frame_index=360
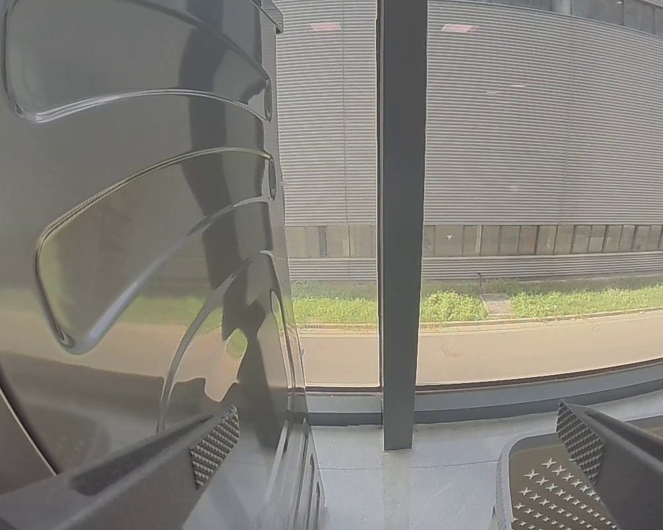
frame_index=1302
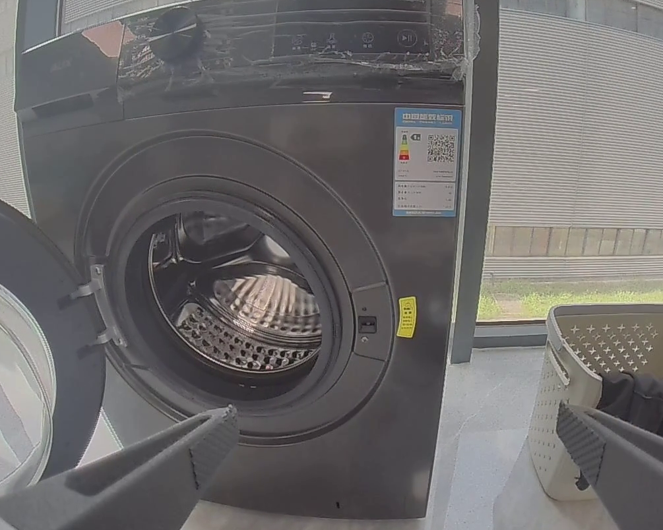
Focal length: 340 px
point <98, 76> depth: 0.330 meters
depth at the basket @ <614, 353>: 0.611 meters
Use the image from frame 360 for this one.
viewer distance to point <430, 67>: 0.621 meters
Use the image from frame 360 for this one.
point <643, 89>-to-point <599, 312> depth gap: 0.236 meters
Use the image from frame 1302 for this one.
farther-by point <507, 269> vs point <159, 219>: 0.621 meters
